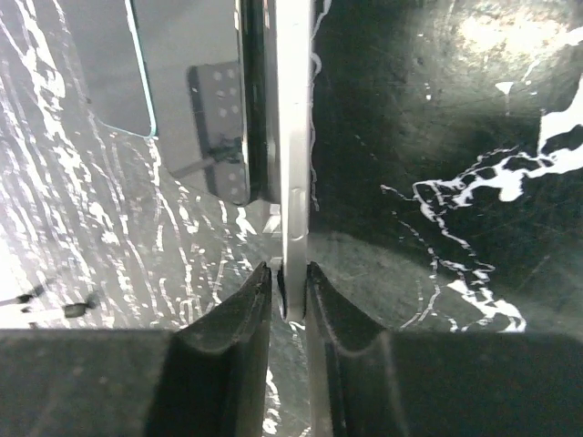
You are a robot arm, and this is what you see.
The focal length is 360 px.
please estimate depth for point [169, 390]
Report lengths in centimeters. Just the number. 3.4
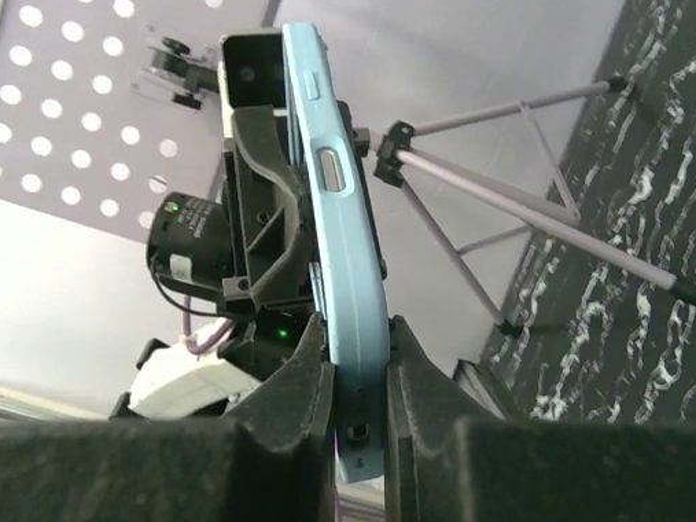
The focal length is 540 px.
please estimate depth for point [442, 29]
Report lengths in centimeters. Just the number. 78.6
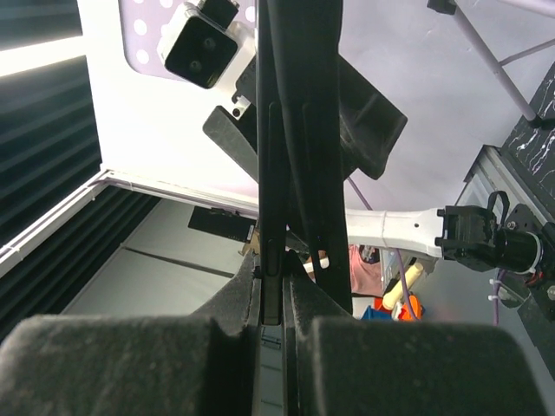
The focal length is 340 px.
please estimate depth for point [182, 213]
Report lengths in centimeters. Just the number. 391.0
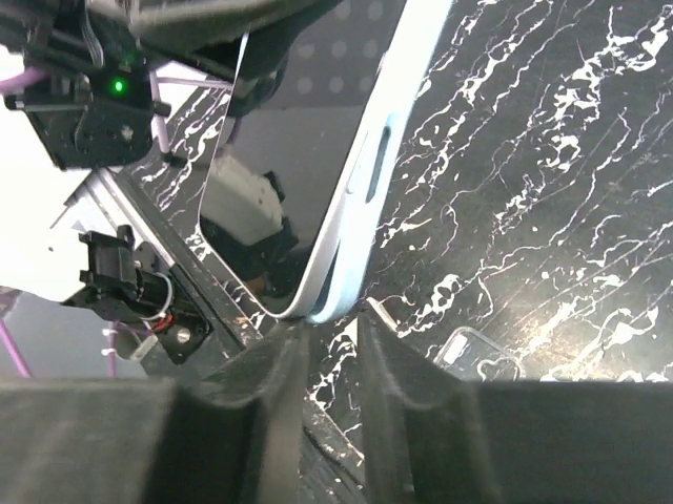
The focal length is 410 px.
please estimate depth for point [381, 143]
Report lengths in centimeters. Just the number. 9.9
